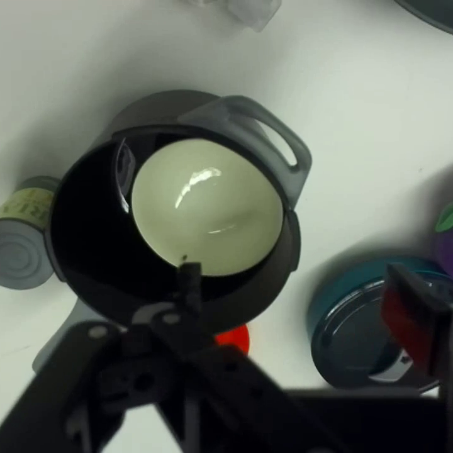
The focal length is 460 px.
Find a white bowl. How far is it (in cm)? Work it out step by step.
Position in the image: (206, 200)
Edges: (143, 164), (266, 254)
Apparent span = √((266 - 143)² + (254 - 164)²) = 152 px
Actual span ≈ 8.4 cm
Distance = focal length × actual span / apparent span = 460 × 8.4 / 152 = 25.4 cm
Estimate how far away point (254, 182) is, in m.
0.246
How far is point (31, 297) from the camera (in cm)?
32.9
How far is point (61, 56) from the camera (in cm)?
25.5
